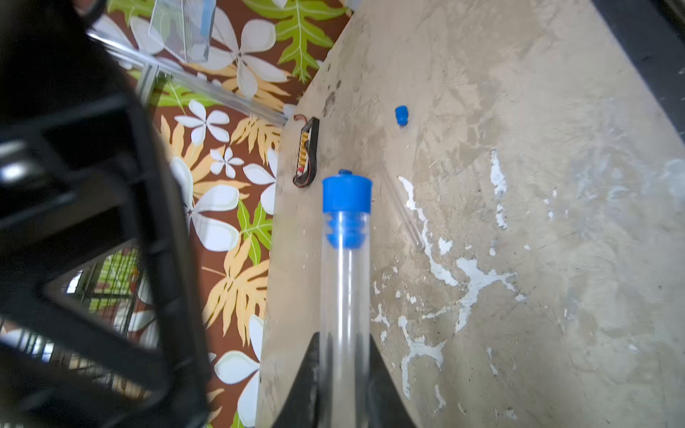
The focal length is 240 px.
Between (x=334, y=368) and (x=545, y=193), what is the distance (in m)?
0.20

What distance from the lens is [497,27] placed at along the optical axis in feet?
0.78

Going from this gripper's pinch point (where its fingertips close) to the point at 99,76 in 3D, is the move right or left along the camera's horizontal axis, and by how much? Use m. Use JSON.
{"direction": "left", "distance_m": 0.055}

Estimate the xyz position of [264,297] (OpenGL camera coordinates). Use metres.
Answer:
(-0.215, -0.225, -0.669)

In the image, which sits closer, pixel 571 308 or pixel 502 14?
pixel 571 308

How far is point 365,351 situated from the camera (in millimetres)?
70

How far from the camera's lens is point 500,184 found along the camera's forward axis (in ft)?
0.68

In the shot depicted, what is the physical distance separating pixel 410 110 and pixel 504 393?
290 mm

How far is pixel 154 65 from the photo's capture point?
681 millimetres

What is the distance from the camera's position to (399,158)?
319 mm

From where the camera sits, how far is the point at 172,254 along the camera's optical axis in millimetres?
60

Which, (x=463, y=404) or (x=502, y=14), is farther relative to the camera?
(x=502, y=14)

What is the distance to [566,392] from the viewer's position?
15.1 cm

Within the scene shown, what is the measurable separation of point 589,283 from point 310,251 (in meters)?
0.40

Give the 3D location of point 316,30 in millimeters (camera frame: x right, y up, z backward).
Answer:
(-64, 445, -630)

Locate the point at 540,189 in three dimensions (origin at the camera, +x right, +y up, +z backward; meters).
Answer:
(0.152, 0.016, -0.183)

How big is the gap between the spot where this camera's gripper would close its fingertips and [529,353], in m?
0.16

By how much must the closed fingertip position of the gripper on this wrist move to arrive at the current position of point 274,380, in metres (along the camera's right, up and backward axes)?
(-0.142, -0.286, -0.413)

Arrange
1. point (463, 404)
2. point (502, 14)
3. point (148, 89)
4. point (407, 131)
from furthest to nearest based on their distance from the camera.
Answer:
point (148, 89), point (407, 131), point (502, 14), point (463, 404)

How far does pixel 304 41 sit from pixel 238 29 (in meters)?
0.17

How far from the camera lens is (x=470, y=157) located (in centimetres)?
23.6

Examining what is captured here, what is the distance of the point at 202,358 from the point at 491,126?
0.26m

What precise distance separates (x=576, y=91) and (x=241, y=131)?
2.671 feet

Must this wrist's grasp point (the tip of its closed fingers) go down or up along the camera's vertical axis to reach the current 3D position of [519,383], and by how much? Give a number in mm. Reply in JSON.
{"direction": "down", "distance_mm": 65}

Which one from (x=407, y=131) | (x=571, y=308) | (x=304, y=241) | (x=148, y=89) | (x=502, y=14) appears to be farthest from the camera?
(x=148, y=89)

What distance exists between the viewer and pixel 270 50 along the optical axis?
2.223ft

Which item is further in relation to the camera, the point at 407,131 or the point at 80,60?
the point at 407,131
